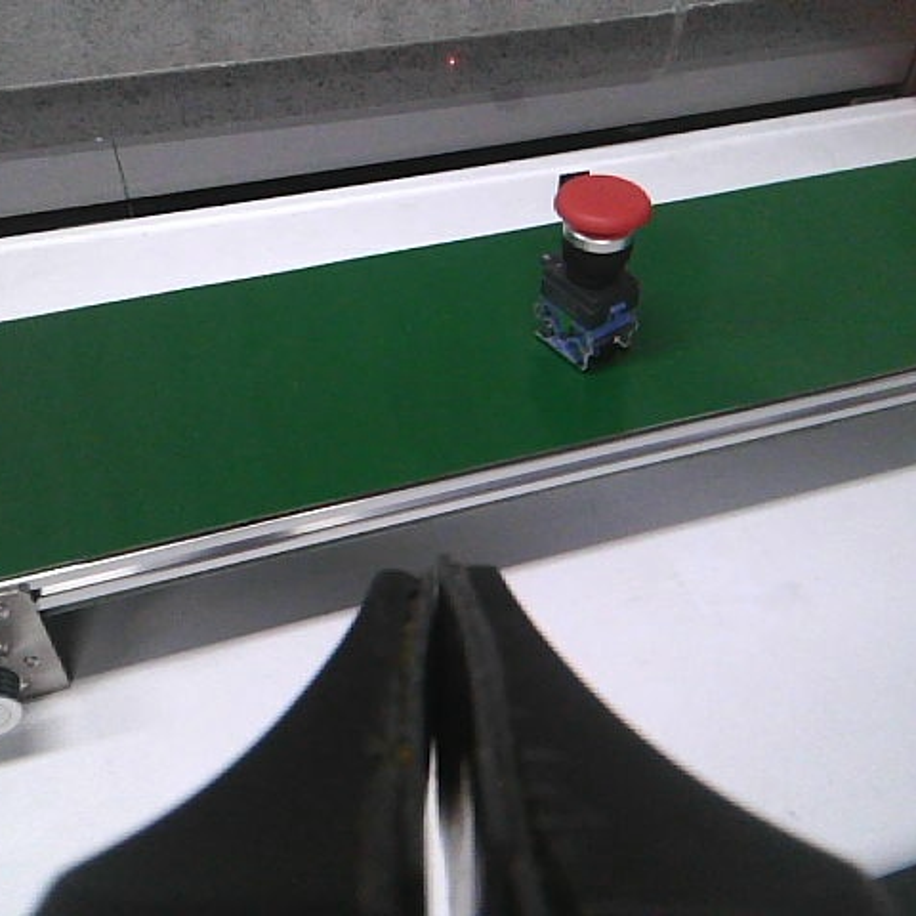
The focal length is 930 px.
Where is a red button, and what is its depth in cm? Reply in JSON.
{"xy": [602, 205], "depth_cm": 35.5}
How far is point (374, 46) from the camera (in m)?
0.571
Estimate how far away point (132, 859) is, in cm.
6.0
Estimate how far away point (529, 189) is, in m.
0.635
